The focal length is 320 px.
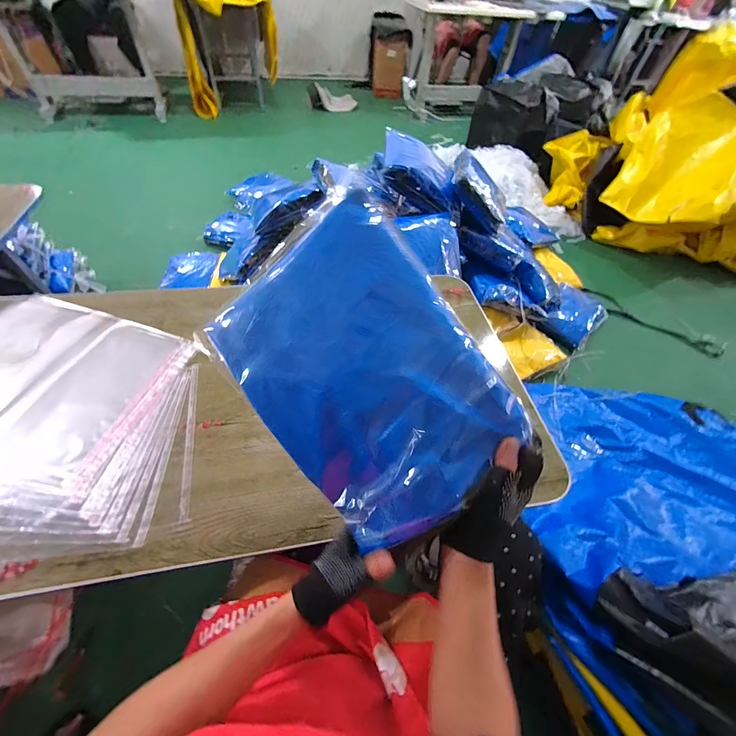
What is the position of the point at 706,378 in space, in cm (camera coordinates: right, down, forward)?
(141.1, 4.6, 135.0)

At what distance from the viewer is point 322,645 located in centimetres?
48.7

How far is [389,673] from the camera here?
0.428 meters

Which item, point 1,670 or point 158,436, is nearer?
point 158,436

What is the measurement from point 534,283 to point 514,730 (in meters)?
1.267

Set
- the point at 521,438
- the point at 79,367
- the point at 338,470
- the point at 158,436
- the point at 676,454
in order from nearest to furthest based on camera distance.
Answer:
the point at 521,438 → the point at 338,470 → the point at 158,436 → the point at 79,367 → the point at 676,454

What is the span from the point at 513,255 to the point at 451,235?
25.1 centimetres

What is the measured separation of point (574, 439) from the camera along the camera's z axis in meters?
1.021

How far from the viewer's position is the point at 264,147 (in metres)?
2.191

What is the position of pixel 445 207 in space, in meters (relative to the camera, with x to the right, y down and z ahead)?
(0.272, -0.568, 1.144)

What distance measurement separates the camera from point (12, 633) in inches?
28.79

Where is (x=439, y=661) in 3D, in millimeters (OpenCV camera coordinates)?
(75, 305, 337)

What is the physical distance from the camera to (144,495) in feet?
1.634

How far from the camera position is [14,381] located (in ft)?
1.986

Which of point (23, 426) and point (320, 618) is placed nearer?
point (320, 618)

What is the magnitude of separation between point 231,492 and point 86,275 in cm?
136.5

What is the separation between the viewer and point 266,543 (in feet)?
1.545

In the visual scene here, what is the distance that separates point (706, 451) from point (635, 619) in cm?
75.4

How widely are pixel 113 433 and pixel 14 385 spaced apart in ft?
0.791

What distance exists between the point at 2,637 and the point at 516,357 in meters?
1.618

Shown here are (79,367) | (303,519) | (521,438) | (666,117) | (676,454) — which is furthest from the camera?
(666,117)

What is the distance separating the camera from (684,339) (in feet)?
4.941

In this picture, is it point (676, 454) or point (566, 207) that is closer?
point (676, 454)
